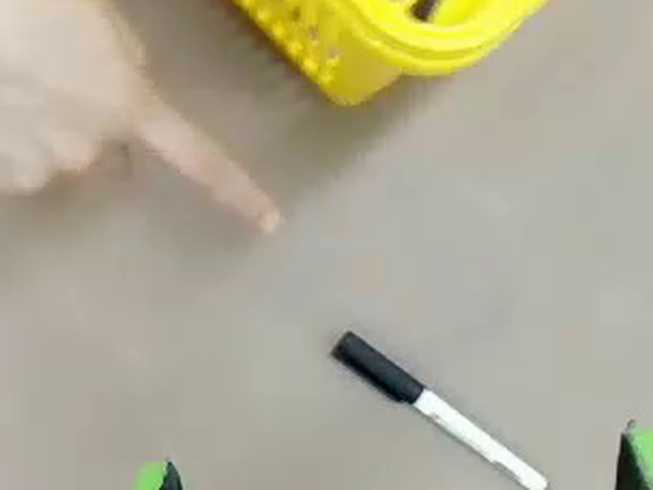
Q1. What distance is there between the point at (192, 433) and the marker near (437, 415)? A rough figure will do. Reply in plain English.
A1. Straight line: 127 mm.

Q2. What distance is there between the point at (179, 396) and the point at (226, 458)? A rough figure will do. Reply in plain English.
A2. Straight line: 40 mm.

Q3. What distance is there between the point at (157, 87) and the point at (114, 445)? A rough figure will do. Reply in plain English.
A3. Straight line: 190 mm.

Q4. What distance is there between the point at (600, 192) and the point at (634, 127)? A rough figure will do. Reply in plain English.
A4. Straight line: 50 mm.

